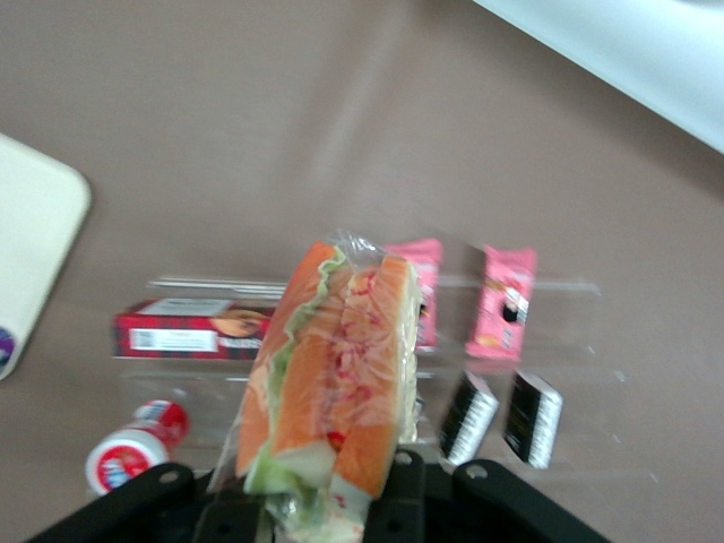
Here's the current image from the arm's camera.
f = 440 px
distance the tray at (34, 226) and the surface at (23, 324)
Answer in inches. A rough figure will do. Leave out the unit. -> 4
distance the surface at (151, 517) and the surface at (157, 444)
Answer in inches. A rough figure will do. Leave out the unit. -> 12
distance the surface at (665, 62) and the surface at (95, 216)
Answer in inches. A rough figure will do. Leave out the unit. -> 25
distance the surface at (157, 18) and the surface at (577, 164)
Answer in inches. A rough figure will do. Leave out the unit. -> 20
